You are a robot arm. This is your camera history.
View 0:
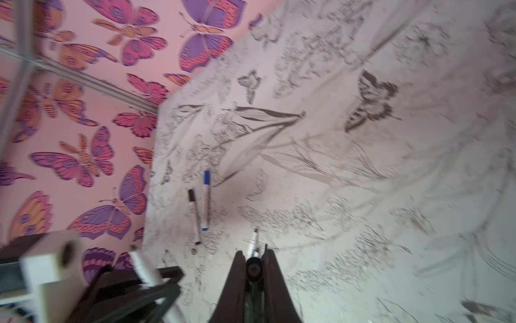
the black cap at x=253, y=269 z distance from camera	8 cm.
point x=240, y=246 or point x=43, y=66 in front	Point x=240, y=246.
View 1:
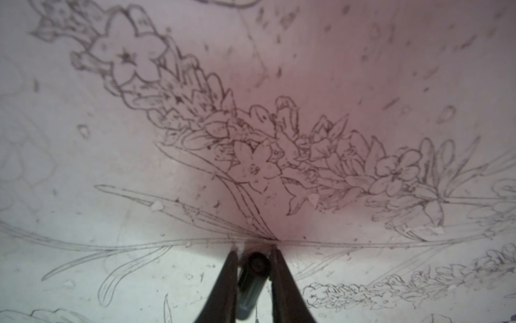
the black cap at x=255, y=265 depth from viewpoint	9 cm.
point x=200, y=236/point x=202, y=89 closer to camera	Point x=202, y=89.
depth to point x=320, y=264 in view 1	10 cm.
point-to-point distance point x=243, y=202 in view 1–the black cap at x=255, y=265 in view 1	4 cm.
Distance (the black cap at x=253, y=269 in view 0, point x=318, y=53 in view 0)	36 cm.
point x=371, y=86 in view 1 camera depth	6 cm.
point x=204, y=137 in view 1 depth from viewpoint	7 cm.
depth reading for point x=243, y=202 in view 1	8 cm.
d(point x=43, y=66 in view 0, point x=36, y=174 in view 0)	32 cm.
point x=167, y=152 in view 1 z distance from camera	7 cm.
